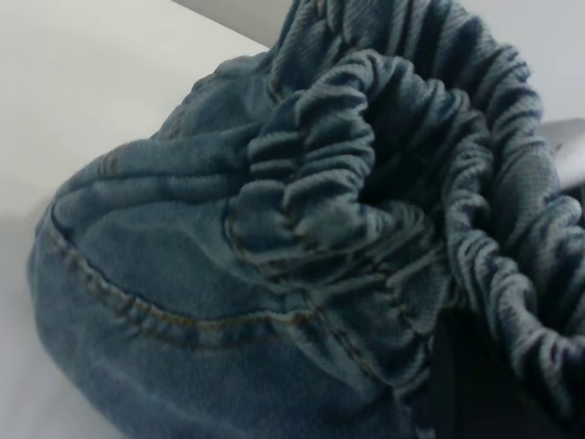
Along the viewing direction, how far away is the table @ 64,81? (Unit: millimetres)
~343 millimetres
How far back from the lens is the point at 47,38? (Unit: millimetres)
~346 millimetres
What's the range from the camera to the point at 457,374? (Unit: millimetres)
~96 millimetres
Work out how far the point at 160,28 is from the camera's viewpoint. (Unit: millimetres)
~412 millimetres
